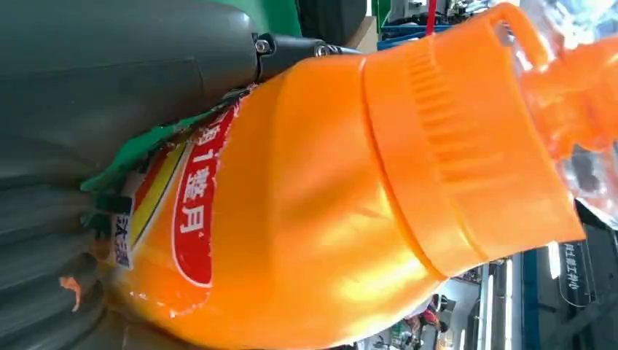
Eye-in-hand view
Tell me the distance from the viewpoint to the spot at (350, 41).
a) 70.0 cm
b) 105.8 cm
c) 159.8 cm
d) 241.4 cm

a

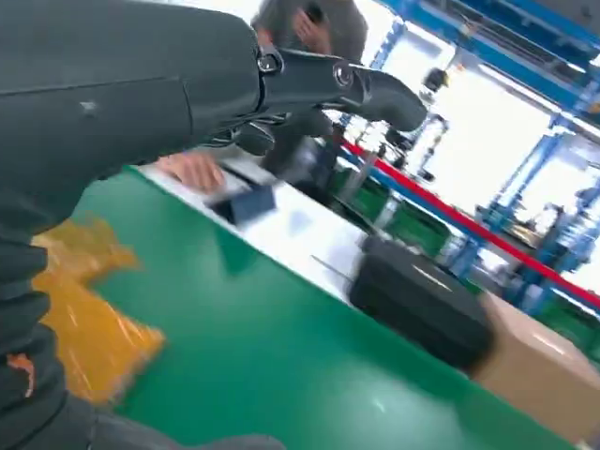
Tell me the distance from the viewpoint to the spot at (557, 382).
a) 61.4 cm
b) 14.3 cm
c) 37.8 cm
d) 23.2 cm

a

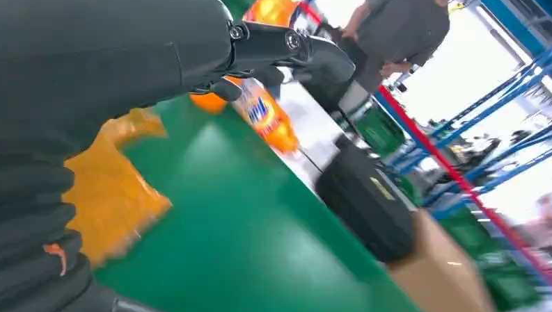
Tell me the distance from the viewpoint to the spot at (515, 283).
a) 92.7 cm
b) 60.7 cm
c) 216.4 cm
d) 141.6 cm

c

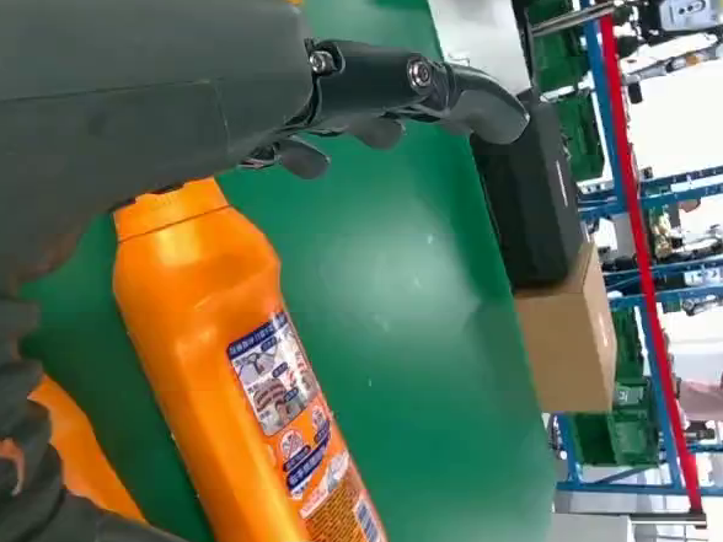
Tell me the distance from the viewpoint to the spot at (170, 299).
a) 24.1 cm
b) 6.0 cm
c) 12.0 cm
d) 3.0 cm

a

